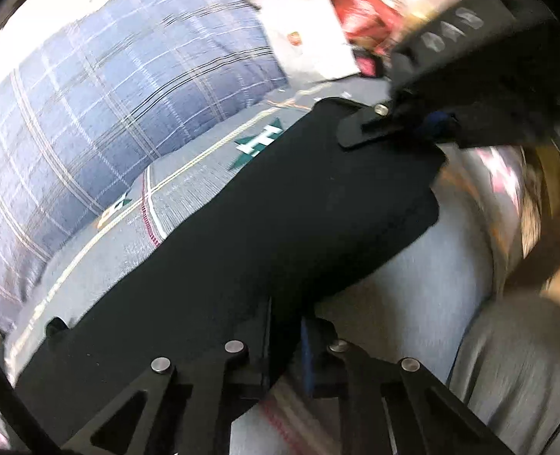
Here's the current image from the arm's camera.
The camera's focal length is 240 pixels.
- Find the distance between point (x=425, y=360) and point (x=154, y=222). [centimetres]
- about 29.5 cm
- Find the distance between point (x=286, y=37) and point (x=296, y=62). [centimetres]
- about 5.9 cm
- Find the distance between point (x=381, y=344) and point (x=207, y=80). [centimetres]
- about 49.6 cm
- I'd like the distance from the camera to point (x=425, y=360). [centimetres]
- about 11.3 cm
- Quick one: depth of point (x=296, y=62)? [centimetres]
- about 39.8 cm
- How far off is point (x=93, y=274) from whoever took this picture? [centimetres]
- about 23.3 cm
